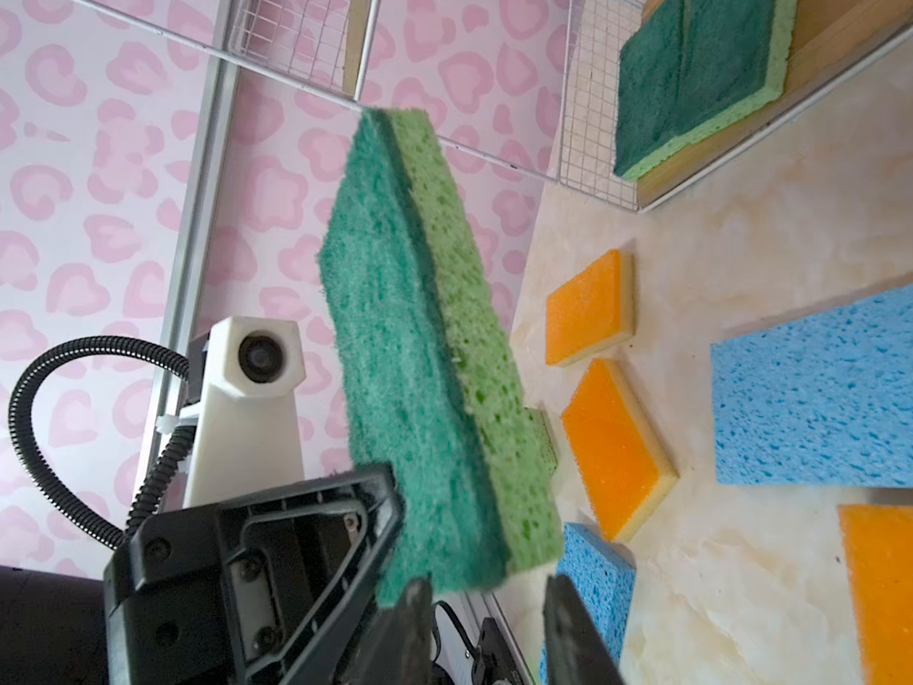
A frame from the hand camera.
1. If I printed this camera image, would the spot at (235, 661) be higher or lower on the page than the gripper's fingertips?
lower
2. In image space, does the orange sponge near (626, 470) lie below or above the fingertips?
above
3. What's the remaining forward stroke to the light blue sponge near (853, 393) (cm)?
11.4
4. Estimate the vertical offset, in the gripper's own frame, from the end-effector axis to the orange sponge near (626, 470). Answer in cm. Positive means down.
14.9
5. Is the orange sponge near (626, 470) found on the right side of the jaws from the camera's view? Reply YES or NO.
YES
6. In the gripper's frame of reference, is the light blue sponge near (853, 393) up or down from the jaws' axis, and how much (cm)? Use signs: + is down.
3.3
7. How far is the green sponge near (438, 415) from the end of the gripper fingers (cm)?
4.0
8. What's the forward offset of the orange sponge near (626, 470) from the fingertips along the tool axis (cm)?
19.8
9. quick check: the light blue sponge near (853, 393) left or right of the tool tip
right
